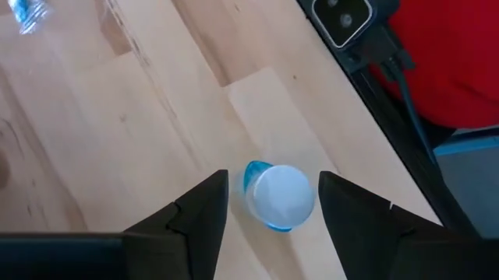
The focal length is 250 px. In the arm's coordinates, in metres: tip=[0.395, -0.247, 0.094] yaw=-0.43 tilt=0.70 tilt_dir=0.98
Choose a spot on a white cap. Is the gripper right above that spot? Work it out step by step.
White cap: pixel (279, 196)
Where the gripper would land: (274, 185)
Gap right in the image: about -0.001 m
Gap up in the image: about -0.006 m
Image right, in the arm's axes = (cos(yaw), sin(yaw)) = (cos(-0.43), sin(-0.43)) = (0.909, -0.417)
Image up, in the arm's axes = (-sin(yaw), cos(yaw)) = (0.417, 0.909)
Move = gap right * image right + gap up * image up = -0.001 * (0.909, -0.417) + (-0.006) * (0.417, 0.909) = (-0.003, -0.005) m
Goal = tip + move = (0.395, -0.247) + (-0.003, -0.005) = (0.392, -0.252) m
Length of the move = sqrt((-0.003)^2 + (-0.005)^2) = 0.006 m
Lined up (within 0.02 m)? 0.006 < 0.02, so yes
